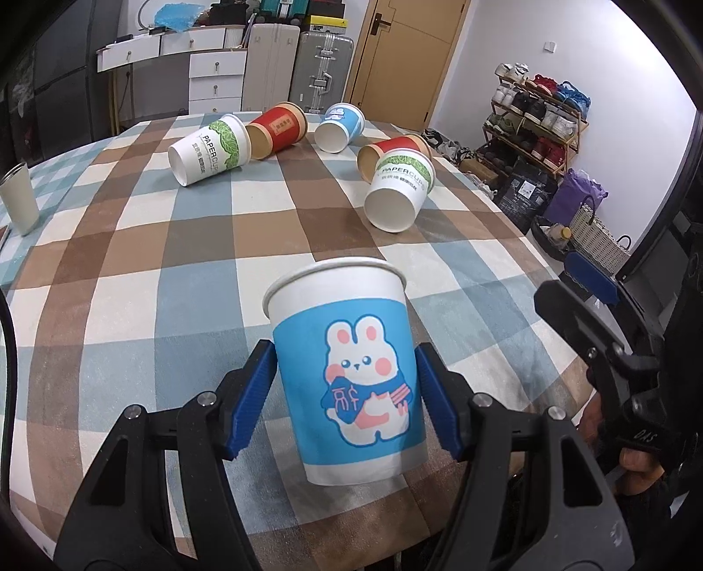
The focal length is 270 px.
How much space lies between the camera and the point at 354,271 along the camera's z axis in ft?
0.343

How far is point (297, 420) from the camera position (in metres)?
0.094

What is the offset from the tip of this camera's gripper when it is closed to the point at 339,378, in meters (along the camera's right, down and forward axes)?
(-0.002, 0.001, -0.042)

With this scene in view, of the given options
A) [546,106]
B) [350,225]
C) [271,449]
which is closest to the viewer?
[271,449]

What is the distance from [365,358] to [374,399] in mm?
15

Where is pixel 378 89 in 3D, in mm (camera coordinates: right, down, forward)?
(297, -1674, 1995)

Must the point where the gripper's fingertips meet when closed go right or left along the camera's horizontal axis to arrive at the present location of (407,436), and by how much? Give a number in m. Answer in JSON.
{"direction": "right", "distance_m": 0.023}

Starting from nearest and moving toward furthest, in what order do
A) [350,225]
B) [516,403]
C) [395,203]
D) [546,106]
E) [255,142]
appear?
[516,403] → [395,203] → [350,225] → [255,142] → [546,106]

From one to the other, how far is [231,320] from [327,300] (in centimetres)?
10.3

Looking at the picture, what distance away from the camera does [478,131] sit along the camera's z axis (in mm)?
1922

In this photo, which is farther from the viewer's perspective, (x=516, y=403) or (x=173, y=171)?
(x=173, y=171)

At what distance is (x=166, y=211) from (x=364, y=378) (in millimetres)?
259

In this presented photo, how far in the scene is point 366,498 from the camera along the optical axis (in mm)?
112

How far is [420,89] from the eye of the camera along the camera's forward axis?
208.4 centimetres

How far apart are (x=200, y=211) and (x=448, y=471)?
0.306 metres

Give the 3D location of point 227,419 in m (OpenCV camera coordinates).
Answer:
(-0.036, 0.044, 0.068)

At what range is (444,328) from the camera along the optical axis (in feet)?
0.682

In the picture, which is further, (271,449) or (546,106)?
(546,106)

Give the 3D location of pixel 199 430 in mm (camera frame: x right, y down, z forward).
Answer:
(-42, 44, 60)

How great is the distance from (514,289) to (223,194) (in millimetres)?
345

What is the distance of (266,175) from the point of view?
310 millimetres

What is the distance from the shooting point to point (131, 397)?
114mm

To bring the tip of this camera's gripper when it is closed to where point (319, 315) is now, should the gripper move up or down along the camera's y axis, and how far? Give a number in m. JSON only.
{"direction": "up", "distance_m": 0.020}

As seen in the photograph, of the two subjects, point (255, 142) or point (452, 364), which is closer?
point (452, 364)

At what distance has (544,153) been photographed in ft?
4.014

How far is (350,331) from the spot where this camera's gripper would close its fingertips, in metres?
0.039

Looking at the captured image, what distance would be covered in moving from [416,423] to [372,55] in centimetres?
252.7
